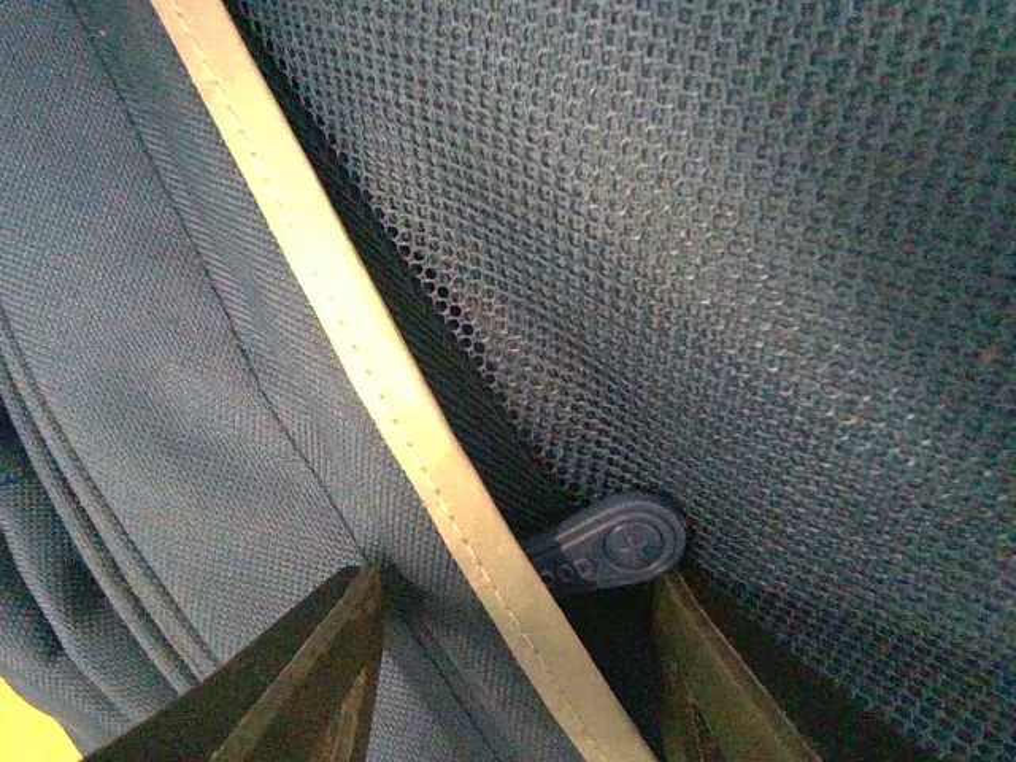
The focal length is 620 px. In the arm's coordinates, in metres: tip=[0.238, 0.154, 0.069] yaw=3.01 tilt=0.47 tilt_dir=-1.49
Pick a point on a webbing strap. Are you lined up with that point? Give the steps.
Webbing strap: at (369, 345)
Going straight down, the gripper lands at: (515, 600)
Offset right in the image ≈ -0.016 m
Offset up in the image ≈ 0.038 m
Image right, in the arm's axes = (cos(yaw), sin(yaw)) = (cos(3.01), sin(3.01)) = (-0.991, 0.131)
Image up, in the arm's axes = (-sin(yaw), cos(yaw)) = (-0.131, -0.991)
Move = offset right * image right + offset up * image up = -0.016 * (-0.991, 0.131) + 0.038 * (-0.131, -0.991) = (0.011, -0.040) m
Goal = tip + move = (0.238, 0.154) + (0.011, -0.040) = (0.249, 0.114) m
Distance to move = sqrt(0.011^2 + (-0.040)^2) = 0.041 m
Lined up (within 0.02 m)? 0.041 >= 0.02, so no
